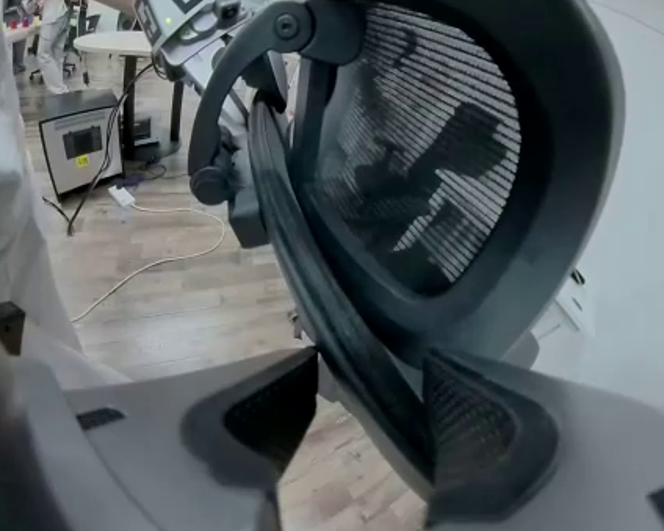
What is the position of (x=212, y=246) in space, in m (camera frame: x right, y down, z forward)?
(-0.610, -0.082, 1.161)

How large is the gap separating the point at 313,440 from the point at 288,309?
0.57m

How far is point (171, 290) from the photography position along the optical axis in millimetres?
950

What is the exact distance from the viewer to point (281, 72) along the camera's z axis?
23.0 centimetres

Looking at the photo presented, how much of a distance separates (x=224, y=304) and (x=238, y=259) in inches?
10.32

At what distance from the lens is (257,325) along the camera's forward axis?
101.3 cm

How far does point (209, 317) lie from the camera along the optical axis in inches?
37.32

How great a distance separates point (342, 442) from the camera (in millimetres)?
910

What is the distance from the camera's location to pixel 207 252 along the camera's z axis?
44.47 inches

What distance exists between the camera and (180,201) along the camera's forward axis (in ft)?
4.11

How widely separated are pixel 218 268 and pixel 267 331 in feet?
1.24

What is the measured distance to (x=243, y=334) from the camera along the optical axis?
0.96m

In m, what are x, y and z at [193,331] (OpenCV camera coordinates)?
(-0.548, 0.267, 0.890)

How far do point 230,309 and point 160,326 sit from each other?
29.2cm

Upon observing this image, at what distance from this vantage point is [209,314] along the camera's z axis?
95.6cm

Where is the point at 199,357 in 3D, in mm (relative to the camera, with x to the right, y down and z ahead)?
(-501, 354, 844)

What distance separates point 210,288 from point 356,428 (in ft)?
2.91
